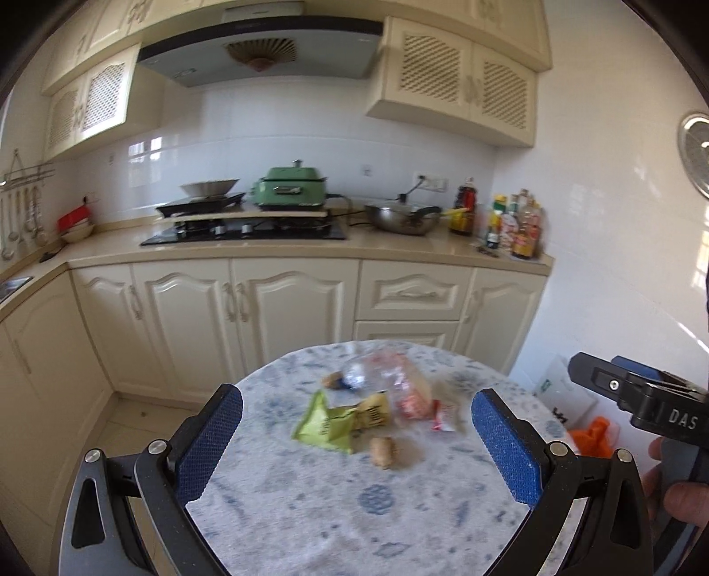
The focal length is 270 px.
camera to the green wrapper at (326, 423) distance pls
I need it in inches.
Estimated at 12.8 in.
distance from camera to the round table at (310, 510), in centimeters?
That's 24.6 cm.
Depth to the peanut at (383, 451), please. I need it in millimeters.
316 mm from the camera.
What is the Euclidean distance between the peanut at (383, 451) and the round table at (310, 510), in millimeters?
Looks like 118 mm.
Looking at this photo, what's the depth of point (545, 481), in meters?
Depth: 0.055 m.
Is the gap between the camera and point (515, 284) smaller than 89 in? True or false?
true
